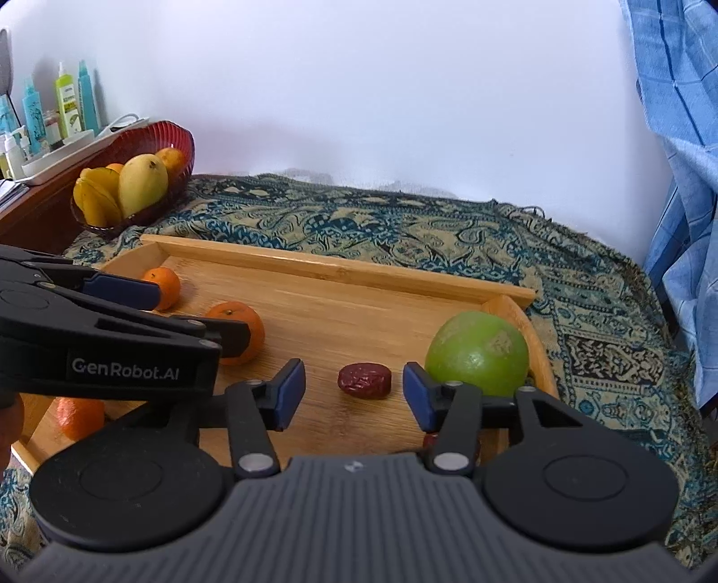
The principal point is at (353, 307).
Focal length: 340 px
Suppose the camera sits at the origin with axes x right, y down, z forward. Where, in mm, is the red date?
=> (5, 53, 180)
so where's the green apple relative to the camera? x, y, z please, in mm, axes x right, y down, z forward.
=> (60, 33, 154)
